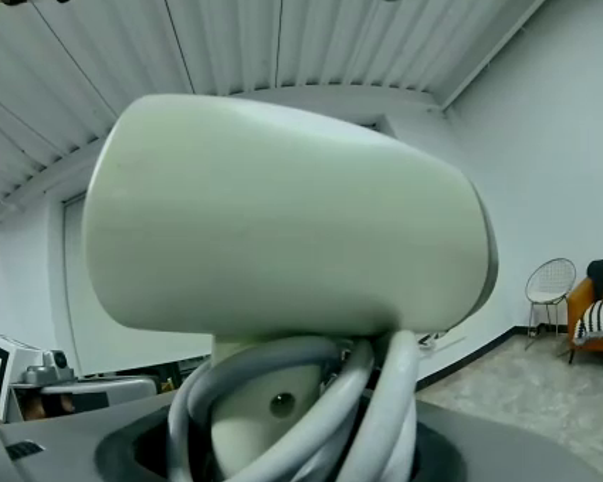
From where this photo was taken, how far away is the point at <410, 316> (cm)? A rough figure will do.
about 8 centimetres

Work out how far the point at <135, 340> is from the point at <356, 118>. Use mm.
about 3026 millimetres

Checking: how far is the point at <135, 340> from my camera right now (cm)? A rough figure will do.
about 135 centimetres

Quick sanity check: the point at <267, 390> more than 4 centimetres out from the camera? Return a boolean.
true

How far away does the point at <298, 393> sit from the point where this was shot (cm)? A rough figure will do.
about 7 centimetres

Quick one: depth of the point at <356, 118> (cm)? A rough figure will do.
about 222 centimetres

